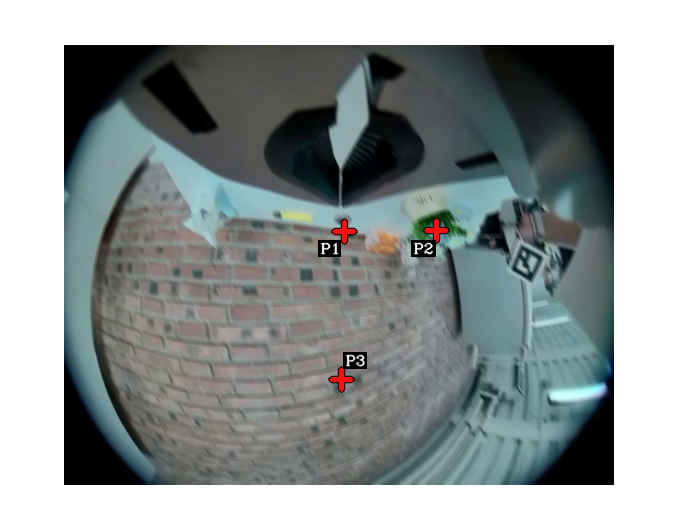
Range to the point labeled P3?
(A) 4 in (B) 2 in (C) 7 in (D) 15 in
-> D
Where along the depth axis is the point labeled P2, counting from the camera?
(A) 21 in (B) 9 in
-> B
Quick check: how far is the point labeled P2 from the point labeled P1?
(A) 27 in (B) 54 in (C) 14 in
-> C
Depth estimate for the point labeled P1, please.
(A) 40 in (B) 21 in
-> B
